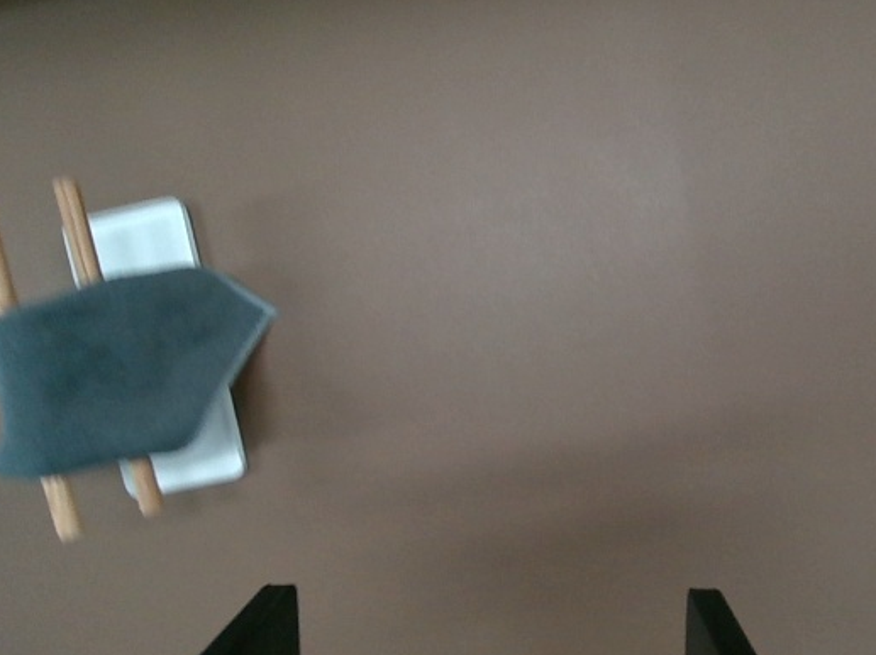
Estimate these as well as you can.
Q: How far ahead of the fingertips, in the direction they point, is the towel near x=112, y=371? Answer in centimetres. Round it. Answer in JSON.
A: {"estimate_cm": 30}
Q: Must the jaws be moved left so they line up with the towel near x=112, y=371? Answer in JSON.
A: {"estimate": true}
